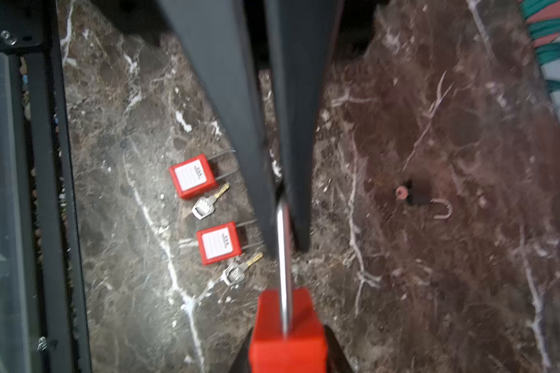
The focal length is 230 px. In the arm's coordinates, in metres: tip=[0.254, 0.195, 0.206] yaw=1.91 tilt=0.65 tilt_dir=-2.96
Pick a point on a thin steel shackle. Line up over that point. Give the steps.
Thin steel shackle: pixel (283, 265)
Going straight down, the gripper lands at: (284, 337)
Error right in the image: about -0.005 m
Error up in the image: about 0.029 m
Image right, in the arm's axes = (cos(yaw), sin(yaw)) = (cos(1.91), sin(1.91)) = (-0.333, 0.943)
Image up, in the arm's axes = (-sin(yaw), cos(yaw)) = (-0.943, -0.333)
Move = error right * image right + error up * image up = -0.005 * (-0.333, 0.943) + 0.029 * (-0.943, -0.333) = (-0.026, -0.014) m
New position = tip + move = (0.254, 0.195) + (-0.026, -0.014) = (0.228, 0.181) m
Length of the move = sqrt((-0.026)^2 + (-0.014)^2) = 0.030 m
Already lined up (within 0.02 m)? 0.030 >= 0.02, so no
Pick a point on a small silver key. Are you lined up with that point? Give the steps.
Small silver key: pixel (204, 206)
Going straight down, the gripper lands at: (284, 337)
Error right in the image: about -0.079 m
Error up in the image: about 0.085 m
Image right, in the arm's axes = (cos(yaw), sin(yaw)) = (cos(1.91), sin(1.91)) = (-0.333, 0.943)
Image up, in the arm's axes = (-sin(yaw), cos(yaw)) = (-0.943, -0.333)
Move = error right * image right + error up * image up = -0.079 * (-0.333, 0.943) + 0.085 * (-0.943, -0.333) = (-0.054, -0.103) m
New position = tip + move = (0.254, 0.195) + (-0.054, -0.103) = (0.200, 0.092) m
Length of the move = sqrt((-0.054)^2 + (-0.103)^2) = 0.116 m
Lined up (within 0.02 m)? 0.116 >= 0.02, so no
